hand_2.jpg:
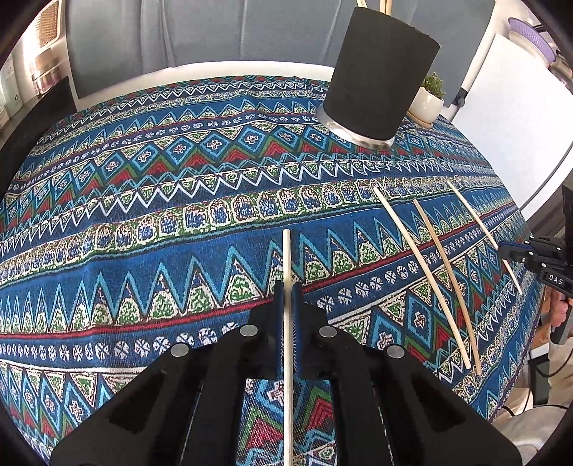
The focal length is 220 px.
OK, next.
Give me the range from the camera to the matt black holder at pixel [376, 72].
16.8 cm
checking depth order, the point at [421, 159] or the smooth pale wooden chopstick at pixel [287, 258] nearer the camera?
the smooth pale wooden chopstick at pixel [287, 258]
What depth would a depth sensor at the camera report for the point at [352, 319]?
13.0 cm
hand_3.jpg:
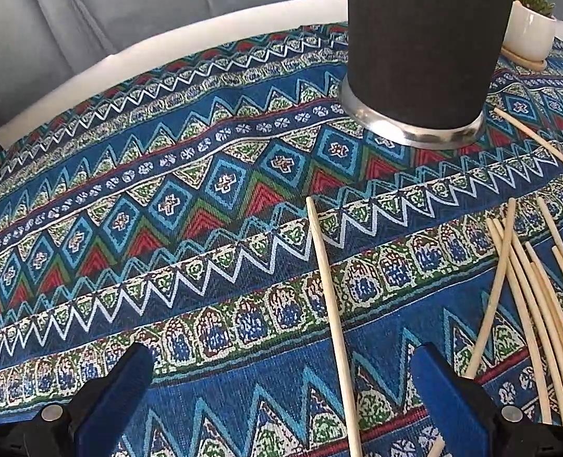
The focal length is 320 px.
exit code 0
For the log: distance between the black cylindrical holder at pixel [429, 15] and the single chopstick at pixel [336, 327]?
16.4 cm
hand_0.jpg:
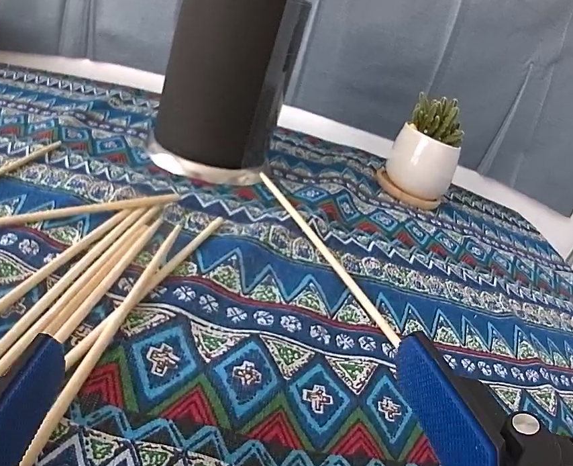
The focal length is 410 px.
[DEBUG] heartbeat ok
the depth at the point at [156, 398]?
15.0 cm
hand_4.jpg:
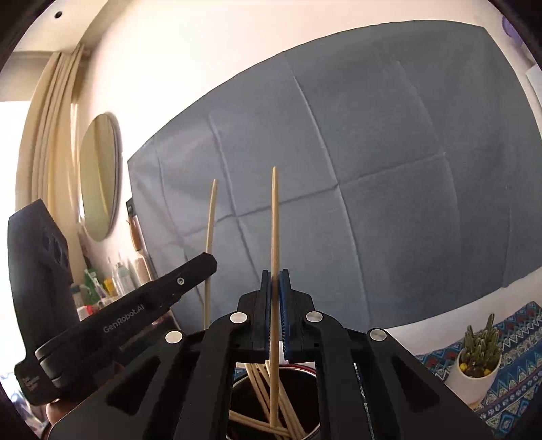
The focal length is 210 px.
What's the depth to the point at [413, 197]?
28.7 cm
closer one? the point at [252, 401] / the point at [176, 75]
the point at [252, 401]
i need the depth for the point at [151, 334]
51.2 cm
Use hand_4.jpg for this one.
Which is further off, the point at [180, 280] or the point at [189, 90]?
the point at [189, 90]
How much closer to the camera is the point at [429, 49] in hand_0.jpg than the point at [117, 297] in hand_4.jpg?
9.4 cm
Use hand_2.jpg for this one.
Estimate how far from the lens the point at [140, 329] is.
10.1 cm
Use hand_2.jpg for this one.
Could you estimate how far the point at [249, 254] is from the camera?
14.2 cm
